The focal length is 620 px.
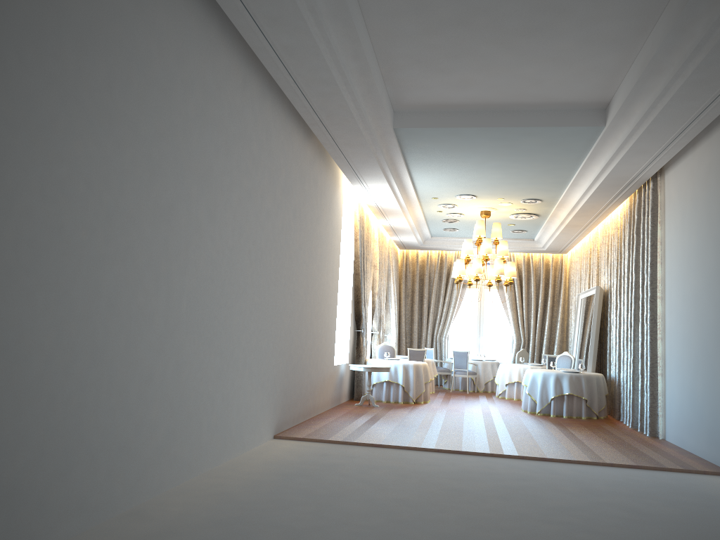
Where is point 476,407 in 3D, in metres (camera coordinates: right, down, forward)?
(2.38, 2.81, 12.76)

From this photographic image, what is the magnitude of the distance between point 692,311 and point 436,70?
475cm

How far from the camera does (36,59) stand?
3.45 m

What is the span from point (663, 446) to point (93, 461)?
773cm

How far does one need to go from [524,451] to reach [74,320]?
5.80 m

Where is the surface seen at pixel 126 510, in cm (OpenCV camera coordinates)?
(-169, 175, 453)

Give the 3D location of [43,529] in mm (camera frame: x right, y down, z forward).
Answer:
(-1846, 1517, 3641)

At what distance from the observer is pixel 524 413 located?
39.5ft

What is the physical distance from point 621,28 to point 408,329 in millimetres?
13570

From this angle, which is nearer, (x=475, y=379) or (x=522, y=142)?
(x=522, y=142)

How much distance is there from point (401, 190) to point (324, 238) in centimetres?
254

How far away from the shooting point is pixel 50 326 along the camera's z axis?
3645 mm

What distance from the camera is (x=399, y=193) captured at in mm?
12072

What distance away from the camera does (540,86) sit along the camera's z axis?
787 cm

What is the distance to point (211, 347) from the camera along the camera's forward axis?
5926 millimetres

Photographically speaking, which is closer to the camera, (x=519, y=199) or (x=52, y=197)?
(x=52, y=197)

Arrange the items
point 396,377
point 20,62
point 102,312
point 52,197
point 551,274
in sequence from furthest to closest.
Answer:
point 551,274 → point 396,377 → point 102,312 → point 52,197 → point 20,62

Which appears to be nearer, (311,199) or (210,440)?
(210,440)

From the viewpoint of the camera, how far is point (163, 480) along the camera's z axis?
507cm

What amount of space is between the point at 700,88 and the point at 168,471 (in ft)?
21.0

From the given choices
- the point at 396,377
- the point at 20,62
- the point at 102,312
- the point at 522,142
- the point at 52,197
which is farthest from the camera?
the point at 396,377

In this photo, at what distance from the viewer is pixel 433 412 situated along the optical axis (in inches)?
452

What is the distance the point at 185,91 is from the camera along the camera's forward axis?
524 centimetres
